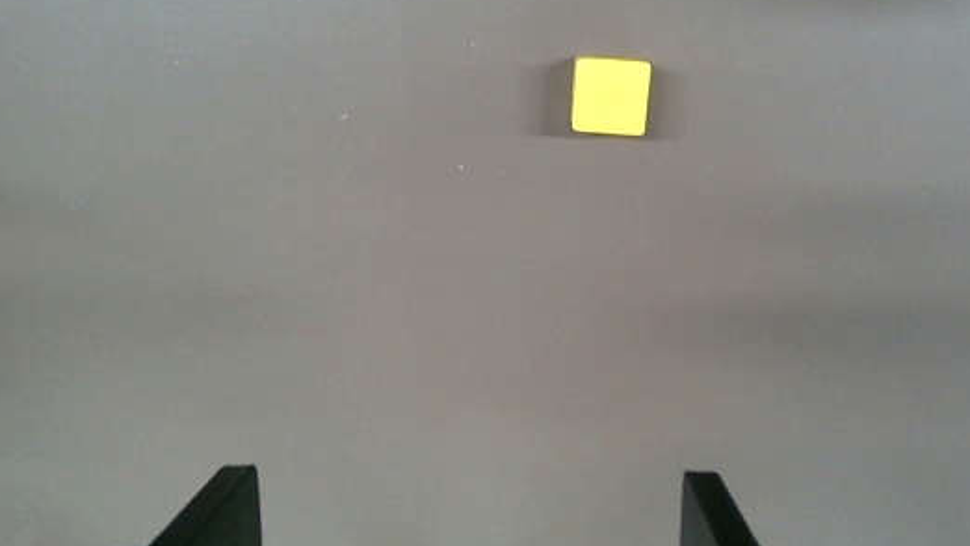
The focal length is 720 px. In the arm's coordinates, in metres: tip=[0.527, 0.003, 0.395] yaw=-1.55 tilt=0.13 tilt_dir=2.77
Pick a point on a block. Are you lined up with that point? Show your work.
Block: pixel (608, 95)
Going straight down, the gripper lands at: (531, 181)
Error right in the picture ≈ 0.053 m
Error up in the picture ≈ 0.068 m
Picture right, in the arm's axes = (cos(yaw), sin(yaw)) = (cos(-1.55), sin(-1.55)) = (0.021, -1.000)
Picture up, in the arm's axes = (-sin(yaw), cos(yaw)) = (1.000, 0.021)
Move = error right * picture right + error up * picture up = 0.053 * (0.021, -1.000) + 0.068 * (1.000, 0.021) = (0.069, -0.052) m
New position = tip + move = (0.527, 0.003) + (0.069, -0.052) = (0.596, -0.049) m
Distance to move = sqrt(0.069^2 + (-0.052)^2) = 0.086 m
Lined up (within 0.02 m)? 0.086 >= 0.02, so no
